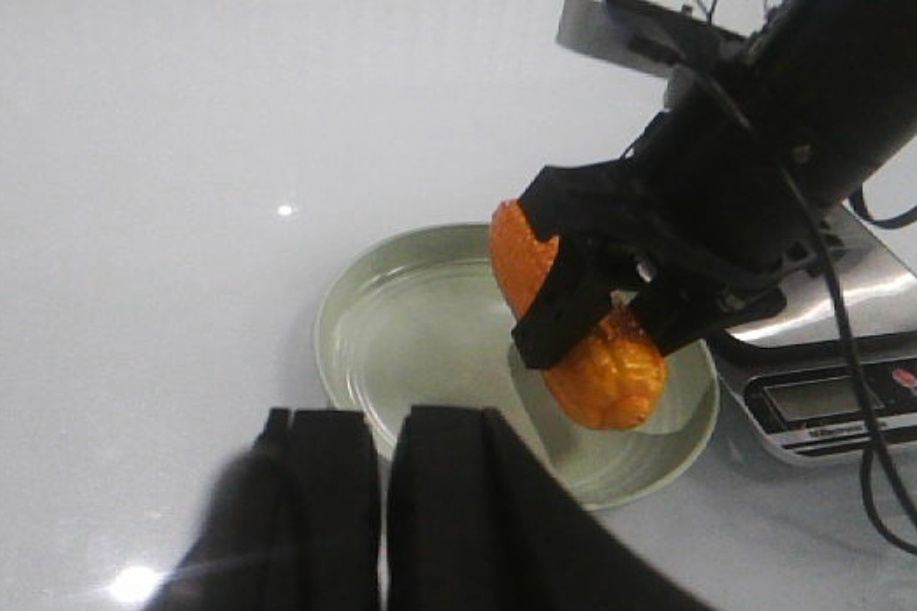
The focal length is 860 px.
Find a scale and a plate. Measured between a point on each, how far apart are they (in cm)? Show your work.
Scale: at (782, 369), depth ≈ 43.2 cm
Plate: at (415, 322), depth ≈ 46.0 cm
Difference in the image plane ≈ 18.3 cm
Depth difference = 46.0 - 43.2 = 2.8 cm
Distance = sqrt(difference in the image plane^2 + depth difference^2) = sqrt(18.3^2 + 2.8^2) = 18.5 cm
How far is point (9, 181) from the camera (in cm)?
54.1
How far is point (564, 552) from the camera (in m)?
0.079
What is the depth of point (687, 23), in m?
0.309
